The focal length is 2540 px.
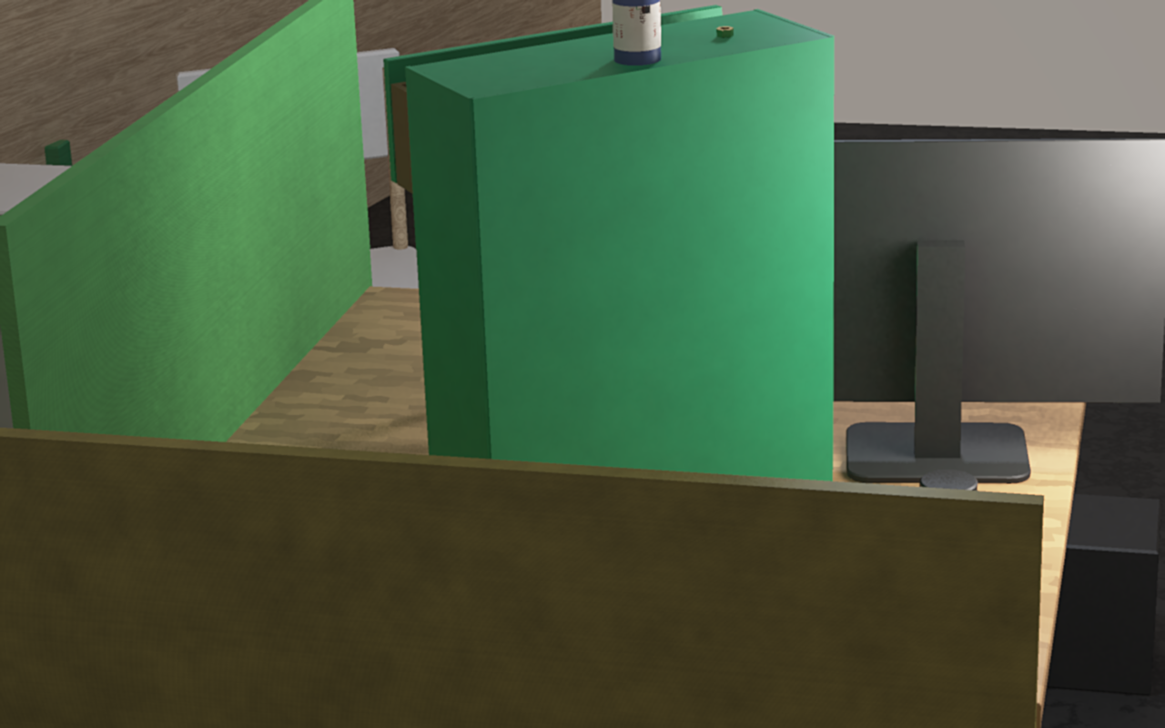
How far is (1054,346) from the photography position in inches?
119.55

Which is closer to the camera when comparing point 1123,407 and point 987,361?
point 987,361

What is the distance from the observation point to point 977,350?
3048mm

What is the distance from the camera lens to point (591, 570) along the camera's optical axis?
2.25 meters

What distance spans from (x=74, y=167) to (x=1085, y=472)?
268.1cm

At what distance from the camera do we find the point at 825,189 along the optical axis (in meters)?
2.74

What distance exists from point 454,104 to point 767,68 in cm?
34.7

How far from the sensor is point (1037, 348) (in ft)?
9.97

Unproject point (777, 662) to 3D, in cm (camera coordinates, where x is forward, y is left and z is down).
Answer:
(224.2, -17.3, 26.4)

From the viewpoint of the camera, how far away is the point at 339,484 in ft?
7.48

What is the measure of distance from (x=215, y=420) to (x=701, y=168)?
0.84 m

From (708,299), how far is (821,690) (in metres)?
0.59

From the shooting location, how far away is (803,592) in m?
2.21

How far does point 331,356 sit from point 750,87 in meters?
1.03

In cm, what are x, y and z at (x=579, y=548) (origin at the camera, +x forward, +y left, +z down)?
(224.7, 0.3, 16.3)

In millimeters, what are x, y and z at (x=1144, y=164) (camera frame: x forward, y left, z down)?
(2945, -653, -232)

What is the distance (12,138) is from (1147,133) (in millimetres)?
3281

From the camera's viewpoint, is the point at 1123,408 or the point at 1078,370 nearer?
the point at 1078,370

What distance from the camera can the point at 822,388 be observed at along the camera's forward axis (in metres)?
2.82

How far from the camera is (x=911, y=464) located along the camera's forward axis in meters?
3.06

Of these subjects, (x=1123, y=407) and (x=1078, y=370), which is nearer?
(x=1078, y=370)
